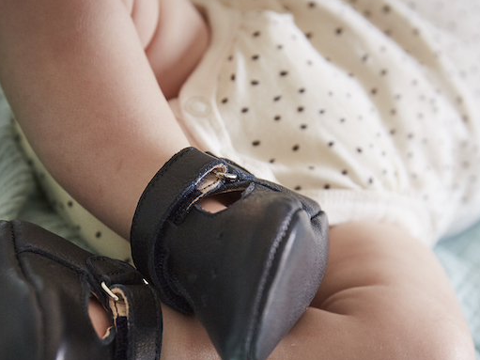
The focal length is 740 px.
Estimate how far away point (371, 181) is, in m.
0.349
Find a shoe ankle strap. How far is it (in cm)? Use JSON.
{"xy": [173, 208], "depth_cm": 25.6}
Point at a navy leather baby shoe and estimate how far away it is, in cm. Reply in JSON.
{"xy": [47, 337], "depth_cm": 23.3}
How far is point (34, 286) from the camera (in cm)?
24.2
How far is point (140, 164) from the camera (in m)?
0.274
